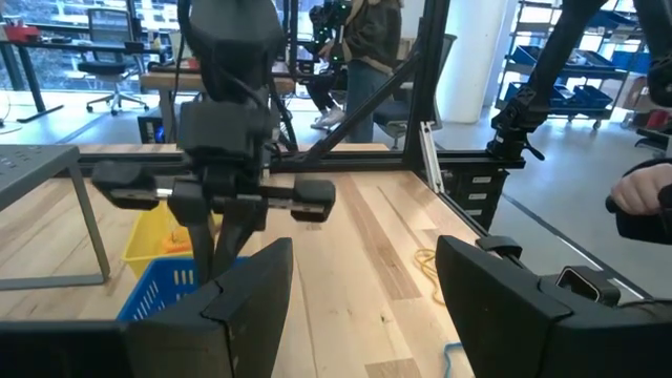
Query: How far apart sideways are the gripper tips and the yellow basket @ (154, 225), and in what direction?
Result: 0.237 m left
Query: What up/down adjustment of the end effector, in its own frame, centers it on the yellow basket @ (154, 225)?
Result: 0.125 m down
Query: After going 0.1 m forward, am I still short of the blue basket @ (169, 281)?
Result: yes
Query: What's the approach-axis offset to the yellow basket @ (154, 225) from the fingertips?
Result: 0.280 m
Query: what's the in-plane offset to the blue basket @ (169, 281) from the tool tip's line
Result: 0.174 m left / 0.138 m down
